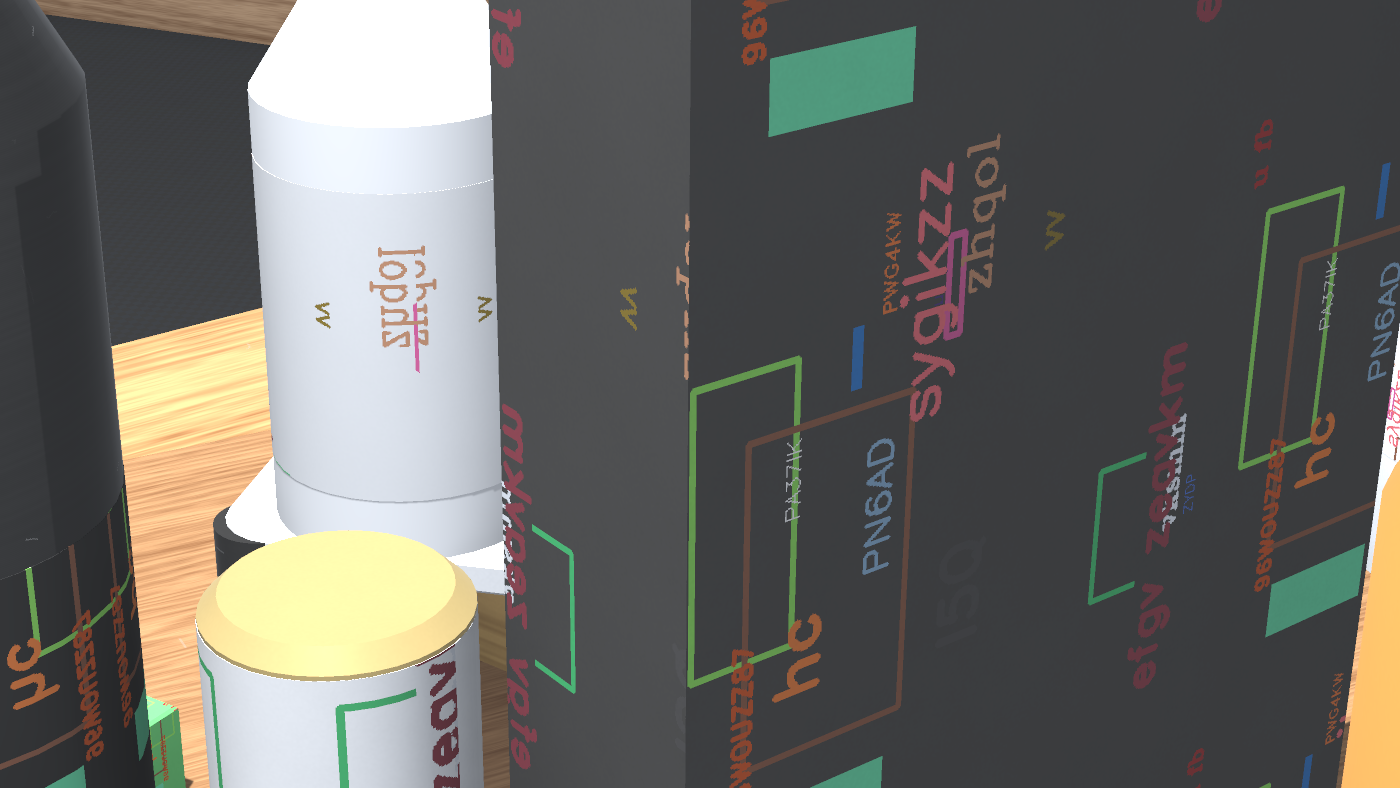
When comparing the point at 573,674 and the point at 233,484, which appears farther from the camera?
the point at 233,484

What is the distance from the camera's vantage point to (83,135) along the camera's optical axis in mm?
432

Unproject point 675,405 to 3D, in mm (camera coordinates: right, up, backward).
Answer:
(-4, -2, -400)

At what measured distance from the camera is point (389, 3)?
518 millimetres

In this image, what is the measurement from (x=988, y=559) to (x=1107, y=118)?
8.4 cm

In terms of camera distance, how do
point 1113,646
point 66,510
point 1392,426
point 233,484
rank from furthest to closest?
1. point 233,484
2. point 1392,426
3. point 1113,646
4. point 66,510

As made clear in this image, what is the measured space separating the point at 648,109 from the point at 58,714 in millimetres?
162

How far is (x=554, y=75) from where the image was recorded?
40.4cm

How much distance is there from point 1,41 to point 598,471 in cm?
12.2

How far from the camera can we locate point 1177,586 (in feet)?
1.63

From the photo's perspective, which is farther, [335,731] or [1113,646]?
[1113,646]

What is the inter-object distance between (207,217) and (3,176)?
2701mm

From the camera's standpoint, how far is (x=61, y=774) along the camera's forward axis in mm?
454

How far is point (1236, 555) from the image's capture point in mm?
506

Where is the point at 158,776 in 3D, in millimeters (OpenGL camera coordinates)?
(-138, -97, -633)

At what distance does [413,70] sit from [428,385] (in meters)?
0.07

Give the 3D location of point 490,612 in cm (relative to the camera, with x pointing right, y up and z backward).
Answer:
(-5.9, -6.1, -69.6)

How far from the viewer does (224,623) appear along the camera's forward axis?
0.46 m

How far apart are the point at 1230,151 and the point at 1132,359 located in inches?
1.67

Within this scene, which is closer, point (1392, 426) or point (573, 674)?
point (573, 674)

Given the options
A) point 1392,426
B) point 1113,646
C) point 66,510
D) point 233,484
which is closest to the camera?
point 66,510

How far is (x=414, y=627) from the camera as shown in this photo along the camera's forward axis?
456mm

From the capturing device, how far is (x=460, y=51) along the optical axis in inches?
20.55
